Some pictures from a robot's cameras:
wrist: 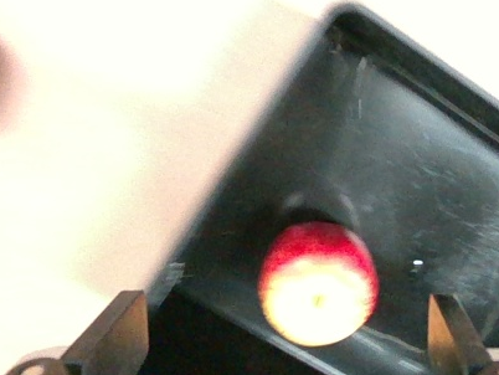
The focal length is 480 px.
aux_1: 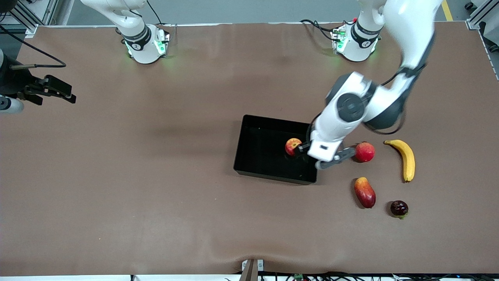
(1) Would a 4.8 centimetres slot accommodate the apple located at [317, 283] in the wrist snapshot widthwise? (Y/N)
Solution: N
